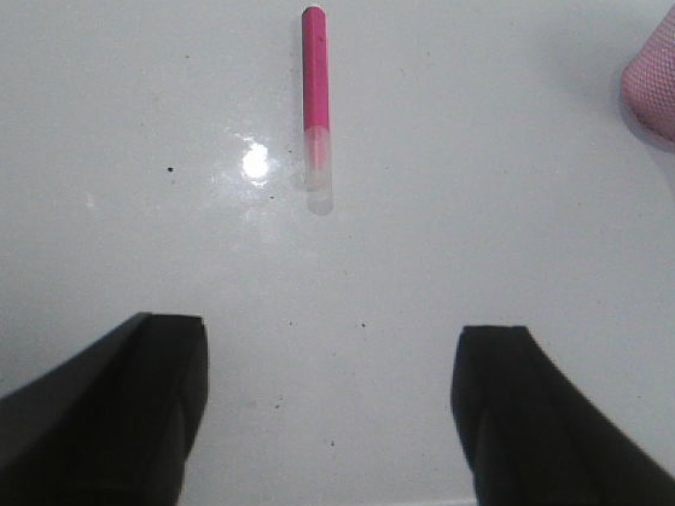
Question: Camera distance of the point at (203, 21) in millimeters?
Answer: 388

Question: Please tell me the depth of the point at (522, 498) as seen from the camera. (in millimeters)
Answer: 76

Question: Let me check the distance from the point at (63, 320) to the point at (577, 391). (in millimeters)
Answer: 276

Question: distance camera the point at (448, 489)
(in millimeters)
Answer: 281

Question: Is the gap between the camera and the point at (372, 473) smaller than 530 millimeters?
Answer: yes

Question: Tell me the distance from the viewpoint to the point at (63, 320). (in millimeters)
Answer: 304

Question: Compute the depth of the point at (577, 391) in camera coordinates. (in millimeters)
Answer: 93

